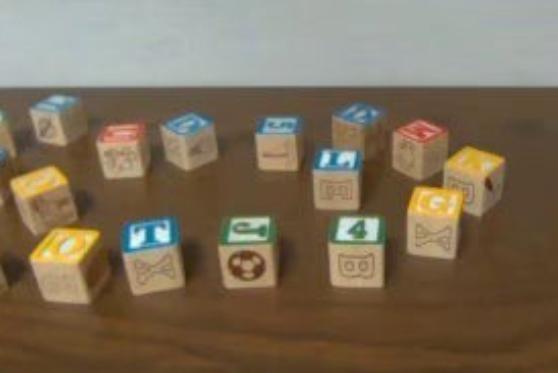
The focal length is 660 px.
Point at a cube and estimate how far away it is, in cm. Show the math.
Location: (151, 239)
Opposite edges: (146, 221), (157, 289)
Size in the image = √((157 − 146)² + (289 − 221)²) = 69 px
Physical size ≈ 3.9 cm
Depth = focal length × physical size / size in the image = 660 × 3.9 / 69 = 37.3 cm
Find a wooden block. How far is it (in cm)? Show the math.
Location: (247, 245)
Opposite edges: (248, 217), (248, 286)
Size in the image = 286 − 217 = 69 px
Physical size ≈ 3.9 cm
Depth = focal length × physical size / size in the image = 660 × 3.9 / 69 = 37.3 cm
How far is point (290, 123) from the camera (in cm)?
48.9
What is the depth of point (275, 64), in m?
0.62
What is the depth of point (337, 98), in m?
0.60
